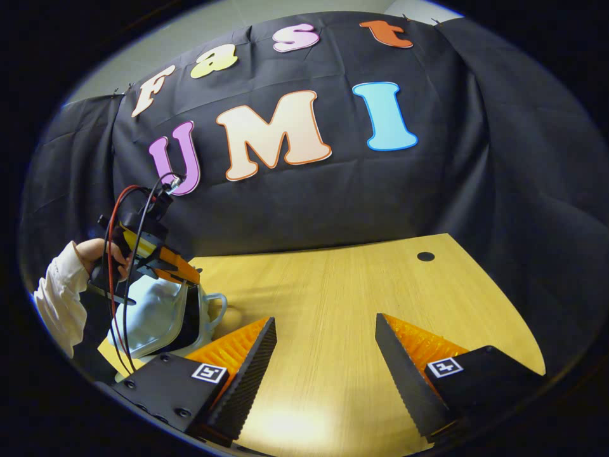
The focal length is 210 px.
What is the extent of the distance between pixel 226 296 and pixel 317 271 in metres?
0.297

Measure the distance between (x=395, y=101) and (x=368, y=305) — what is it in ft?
2.269

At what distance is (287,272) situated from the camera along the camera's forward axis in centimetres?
63.3

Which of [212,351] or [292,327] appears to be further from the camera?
[292,327]

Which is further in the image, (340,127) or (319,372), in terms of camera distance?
(340,127)

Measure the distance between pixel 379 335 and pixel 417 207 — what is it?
60.6 cm

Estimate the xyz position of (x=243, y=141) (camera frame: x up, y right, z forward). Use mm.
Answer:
(341, -218, 629)

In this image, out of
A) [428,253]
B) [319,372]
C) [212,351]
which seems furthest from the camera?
[428,253]

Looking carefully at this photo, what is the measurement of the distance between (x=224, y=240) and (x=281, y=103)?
646 mm

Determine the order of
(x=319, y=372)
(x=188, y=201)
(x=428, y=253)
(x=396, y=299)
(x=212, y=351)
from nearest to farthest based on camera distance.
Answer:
(x=212, y=351) → (x=319, y=372) → (x=396, y=299) → (x=428, y=253) → (x=188, y=201)

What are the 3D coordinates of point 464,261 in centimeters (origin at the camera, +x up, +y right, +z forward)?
(-10.3, 44.8, 43.7)

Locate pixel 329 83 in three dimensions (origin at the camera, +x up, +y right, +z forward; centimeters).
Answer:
(56.8, 6.9, 52.6)

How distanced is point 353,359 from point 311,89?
0.850 meters

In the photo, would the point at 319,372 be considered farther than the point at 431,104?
No

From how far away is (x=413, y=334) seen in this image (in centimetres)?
9.8

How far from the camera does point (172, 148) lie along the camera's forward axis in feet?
2.160

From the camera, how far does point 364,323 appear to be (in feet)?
1.203

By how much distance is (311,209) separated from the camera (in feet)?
2.238

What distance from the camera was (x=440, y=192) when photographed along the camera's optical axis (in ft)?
1.863

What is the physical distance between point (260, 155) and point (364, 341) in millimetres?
666

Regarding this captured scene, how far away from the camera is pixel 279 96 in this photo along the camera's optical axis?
56.4cm

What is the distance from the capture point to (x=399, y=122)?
0.513 metres

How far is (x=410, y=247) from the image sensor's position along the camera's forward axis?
23.44 inches
